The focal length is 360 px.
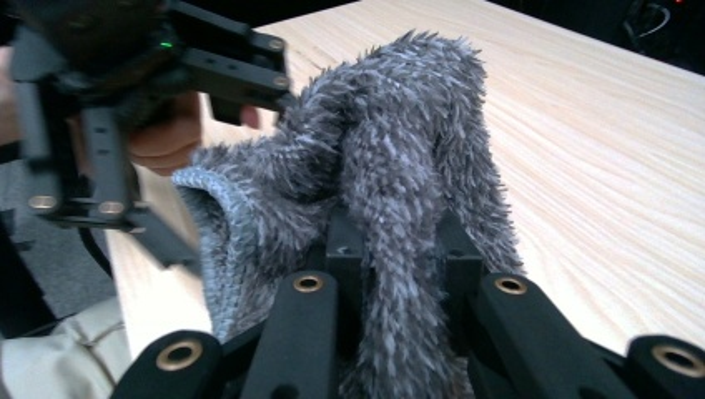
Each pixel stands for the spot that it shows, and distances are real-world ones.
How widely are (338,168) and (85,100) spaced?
124 millimetres

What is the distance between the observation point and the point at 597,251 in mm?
246

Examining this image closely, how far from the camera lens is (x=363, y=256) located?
0.247ft

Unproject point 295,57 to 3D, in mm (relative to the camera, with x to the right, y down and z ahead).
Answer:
(-75, -187, 474)

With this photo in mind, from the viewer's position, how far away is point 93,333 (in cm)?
32.1

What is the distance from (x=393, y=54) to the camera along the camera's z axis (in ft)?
0.31

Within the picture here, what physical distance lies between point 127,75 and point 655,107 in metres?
0.46

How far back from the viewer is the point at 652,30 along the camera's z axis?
1430mm

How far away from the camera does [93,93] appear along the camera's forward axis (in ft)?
0.49

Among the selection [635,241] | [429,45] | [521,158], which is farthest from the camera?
[521,158]

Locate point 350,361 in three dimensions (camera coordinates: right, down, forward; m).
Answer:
(0.000, 0.035, 0.078)

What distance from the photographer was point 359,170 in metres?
0.09

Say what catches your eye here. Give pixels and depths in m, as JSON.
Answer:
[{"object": "cloth", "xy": [391, 142], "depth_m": 0.085}]

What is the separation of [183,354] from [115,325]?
0.34 m

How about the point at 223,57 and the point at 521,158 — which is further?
the point at 521,158

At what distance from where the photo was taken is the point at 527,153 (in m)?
0.32

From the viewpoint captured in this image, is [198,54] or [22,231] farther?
[22,231]

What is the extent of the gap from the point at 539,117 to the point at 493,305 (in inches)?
13.76
